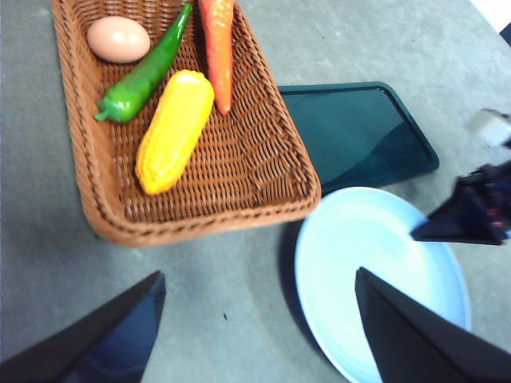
[request] For a narrow frame that holds only half the photo, left or right, which half should go in so the corn is included?
[reply] Left.
[request] If this photo were flipped top-to-bottom, which side of the carrot would the green pepper @ (130,93) be on: right or left?
[reply] Left.
[request] After rotating the image 180 degrees, does the green pepper @ (130,93) appear to the left of the carrot?
[reply] No.
[request] If a tool sits on the right side of the corn in the camera's view and pushes it sideways, will the corn move away from the gripper?
[reply] Yes.
